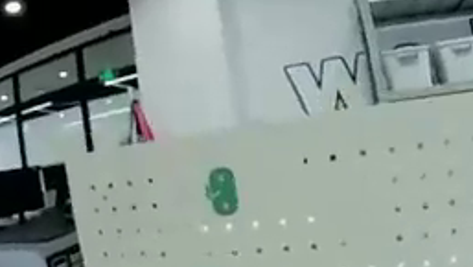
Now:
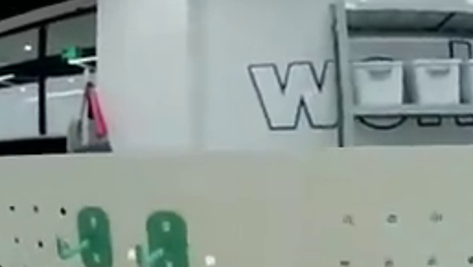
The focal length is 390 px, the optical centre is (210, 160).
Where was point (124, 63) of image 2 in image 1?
[163, 78]
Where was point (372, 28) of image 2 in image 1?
[396, 16]
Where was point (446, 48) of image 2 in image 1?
[467, 26]
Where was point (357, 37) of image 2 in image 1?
[384, 27]
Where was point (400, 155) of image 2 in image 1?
[420, 104]
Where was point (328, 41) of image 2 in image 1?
[356, 34]
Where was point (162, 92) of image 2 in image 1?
[206, 101]
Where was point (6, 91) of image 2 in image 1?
[45, 118]
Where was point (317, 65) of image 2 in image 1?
[348, 58]
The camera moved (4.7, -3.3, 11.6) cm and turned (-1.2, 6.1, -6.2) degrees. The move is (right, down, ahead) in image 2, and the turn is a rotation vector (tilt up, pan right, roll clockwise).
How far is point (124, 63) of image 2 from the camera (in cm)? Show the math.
Match in image 1: (163, 78)
Lens distortion: small
Corrected for the turn = (163, 78) rotated by (1.2, -6.1, 6.2) degrees = (130, 61)
Parallax in x = 130 − 124 = 6 px, too small to triangulate
Depth by eye ≈ 258.2 cm
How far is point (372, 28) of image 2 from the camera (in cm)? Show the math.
Match in image 1: (396, 16)
Lens distortion: too large to triangulate
Depth by eye ≈ 219.3 cm
